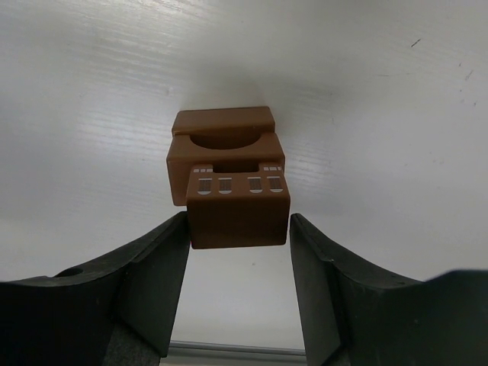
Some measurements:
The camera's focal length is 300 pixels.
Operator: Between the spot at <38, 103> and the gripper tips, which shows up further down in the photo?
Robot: The gripper tips are further down in the photo.
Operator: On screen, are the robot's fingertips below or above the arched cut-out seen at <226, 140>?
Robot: The robot's fingertips appear below the arched cut-out seen at <226, 140> in the 2D image.
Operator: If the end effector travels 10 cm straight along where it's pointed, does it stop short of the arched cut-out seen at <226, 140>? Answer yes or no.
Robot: no
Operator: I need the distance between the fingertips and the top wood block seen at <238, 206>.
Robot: About 2.1 cm straight-line.
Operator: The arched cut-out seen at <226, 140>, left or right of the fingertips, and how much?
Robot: Around 0.9 cm left.
